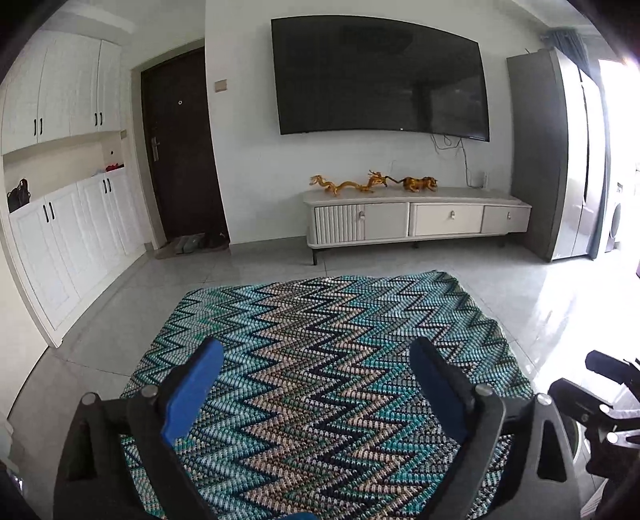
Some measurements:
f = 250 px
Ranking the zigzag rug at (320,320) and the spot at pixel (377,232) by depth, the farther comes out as the spot at pixel (377,232).
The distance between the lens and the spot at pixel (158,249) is 2.15 metres.
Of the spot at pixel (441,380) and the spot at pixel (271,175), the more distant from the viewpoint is the spot at pixel (271,175).
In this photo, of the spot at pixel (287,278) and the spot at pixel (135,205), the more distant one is the spot at pixel (135,205).
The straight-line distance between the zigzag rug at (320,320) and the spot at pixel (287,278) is 1.06 metres.
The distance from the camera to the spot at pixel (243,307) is 0.43 metres.
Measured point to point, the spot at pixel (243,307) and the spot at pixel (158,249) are 2.30 metres apart.
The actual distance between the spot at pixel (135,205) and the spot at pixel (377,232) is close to 2.26 metres.
